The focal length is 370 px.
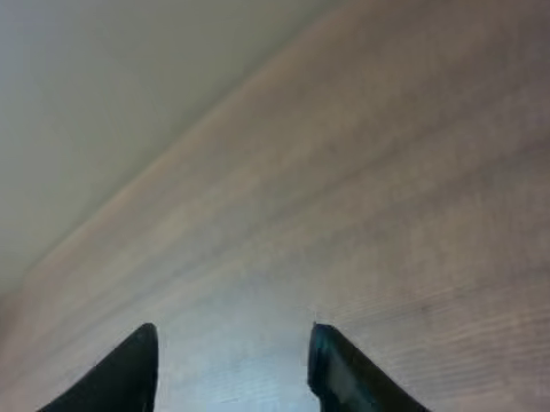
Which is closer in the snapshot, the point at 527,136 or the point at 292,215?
the point at 527,136

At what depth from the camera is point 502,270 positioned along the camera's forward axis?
0.583ft

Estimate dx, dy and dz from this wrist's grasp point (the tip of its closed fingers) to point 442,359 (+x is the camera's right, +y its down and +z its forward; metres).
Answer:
(0.085, 0.035, 0.081)

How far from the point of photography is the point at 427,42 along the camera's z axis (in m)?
0.276

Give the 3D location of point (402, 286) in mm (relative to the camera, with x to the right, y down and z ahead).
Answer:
(67, 43, 203)

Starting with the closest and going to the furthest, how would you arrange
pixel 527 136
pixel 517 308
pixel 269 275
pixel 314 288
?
pixel 517 308 < pixel 527 136 < pixel 314 288 < pixel 269 275

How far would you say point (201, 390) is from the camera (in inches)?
10.17

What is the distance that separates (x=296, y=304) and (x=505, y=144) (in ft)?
0.486

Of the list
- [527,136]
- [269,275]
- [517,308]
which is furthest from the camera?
[269,275]

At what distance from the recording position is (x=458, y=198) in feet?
0.678

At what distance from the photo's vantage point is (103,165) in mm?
531

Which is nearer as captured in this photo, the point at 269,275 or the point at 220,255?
the point at 269,275

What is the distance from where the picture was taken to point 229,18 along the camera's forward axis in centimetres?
40.0

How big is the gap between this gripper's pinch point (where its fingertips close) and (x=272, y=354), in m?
0.153

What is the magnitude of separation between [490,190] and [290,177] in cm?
14.5

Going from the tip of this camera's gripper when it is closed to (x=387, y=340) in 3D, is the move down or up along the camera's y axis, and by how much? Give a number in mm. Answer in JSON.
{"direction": "down", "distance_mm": 34}

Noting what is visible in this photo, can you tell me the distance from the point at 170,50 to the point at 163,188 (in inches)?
6.41

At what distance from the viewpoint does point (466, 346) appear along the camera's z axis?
17.2cm

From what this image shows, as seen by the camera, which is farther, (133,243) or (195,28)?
(133,243)

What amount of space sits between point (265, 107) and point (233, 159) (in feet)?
0.210

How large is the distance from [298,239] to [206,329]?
3.99 inches

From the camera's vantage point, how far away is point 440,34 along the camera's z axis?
272 millimetres

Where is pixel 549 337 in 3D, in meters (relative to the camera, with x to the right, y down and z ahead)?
(0.107, 0.052, 0.156)

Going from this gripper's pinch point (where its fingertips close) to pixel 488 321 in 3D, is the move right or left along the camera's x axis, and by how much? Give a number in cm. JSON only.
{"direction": "right", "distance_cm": 10.2}

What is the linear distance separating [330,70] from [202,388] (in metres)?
0.283

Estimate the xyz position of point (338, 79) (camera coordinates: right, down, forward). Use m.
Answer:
(0.054, -0.109, 0.325)

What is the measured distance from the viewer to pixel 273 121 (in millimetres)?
361
